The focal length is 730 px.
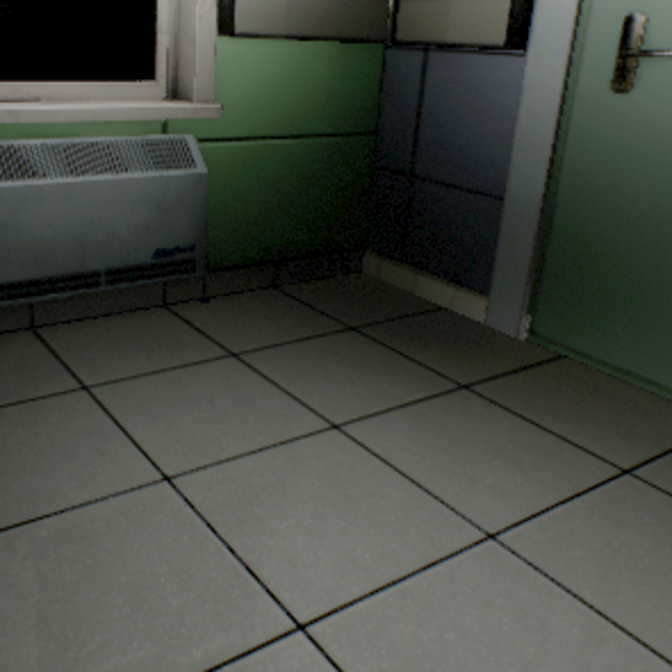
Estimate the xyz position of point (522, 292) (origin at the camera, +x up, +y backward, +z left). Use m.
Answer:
(0.17, -2.65, -0.62)

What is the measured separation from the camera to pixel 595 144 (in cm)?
235

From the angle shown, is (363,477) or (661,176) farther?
(661,176)

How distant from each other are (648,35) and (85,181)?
1703 mm

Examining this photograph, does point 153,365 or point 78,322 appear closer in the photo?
point 153,365

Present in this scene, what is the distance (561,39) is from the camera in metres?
2.34

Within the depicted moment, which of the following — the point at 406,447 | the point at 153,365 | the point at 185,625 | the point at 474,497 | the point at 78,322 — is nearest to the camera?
the point at 185,625

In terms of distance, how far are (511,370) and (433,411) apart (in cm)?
44

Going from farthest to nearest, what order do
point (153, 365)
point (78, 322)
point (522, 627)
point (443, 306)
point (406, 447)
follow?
point (443, 306)
point (78, 322)
point (153, 365)
point (406, 447)
point (522, 627)

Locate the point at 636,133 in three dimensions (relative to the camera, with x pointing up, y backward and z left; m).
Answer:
(0.61, -2.25, -0.86)

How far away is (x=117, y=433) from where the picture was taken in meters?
1.82

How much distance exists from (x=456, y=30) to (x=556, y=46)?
0.39 m

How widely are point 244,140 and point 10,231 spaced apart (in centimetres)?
96

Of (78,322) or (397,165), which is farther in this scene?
(397,165)

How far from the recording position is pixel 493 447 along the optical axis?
6.53ft

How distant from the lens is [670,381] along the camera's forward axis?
2.35 meters

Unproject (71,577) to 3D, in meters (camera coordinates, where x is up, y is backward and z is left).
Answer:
(-0.45, -1.35, 0.50)

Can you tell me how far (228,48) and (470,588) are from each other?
1878 mm

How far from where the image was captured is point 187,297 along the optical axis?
270cm

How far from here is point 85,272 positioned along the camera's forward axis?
7.44ft

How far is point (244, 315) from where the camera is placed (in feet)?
8.68

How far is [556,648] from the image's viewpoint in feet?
4.55

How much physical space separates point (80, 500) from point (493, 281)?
67.3 inches
